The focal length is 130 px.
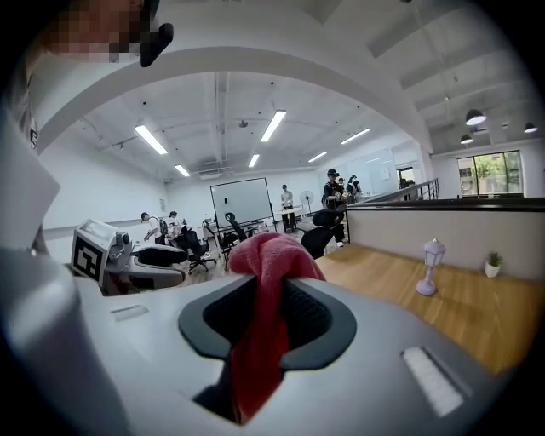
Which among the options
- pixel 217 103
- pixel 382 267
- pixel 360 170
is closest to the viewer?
pixel 382 267

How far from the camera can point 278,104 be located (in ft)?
8.746

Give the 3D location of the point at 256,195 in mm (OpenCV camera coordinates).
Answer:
(-322, -385, 2723)

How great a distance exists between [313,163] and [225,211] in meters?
5.230

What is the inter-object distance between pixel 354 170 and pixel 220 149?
5312mm

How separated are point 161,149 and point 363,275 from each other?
12.396 feet

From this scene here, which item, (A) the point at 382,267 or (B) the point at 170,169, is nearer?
(A) the point at 382,267

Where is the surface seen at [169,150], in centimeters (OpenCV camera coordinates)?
(-317.6, -195.1, 310.8)

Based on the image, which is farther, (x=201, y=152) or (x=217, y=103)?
(x=201, y=152)

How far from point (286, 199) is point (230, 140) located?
9.244 feet

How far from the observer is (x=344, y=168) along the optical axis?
5.071 metres

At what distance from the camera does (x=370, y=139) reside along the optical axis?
3.803 metres

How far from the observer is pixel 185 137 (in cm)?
287.6

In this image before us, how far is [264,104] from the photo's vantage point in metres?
2.590

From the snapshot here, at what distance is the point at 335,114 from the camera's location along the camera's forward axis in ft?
10.530

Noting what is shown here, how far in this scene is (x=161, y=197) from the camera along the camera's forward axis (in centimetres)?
435.6

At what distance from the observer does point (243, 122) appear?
7.452ft

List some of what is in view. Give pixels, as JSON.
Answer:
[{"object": "cloth", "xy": [267, 282]}]
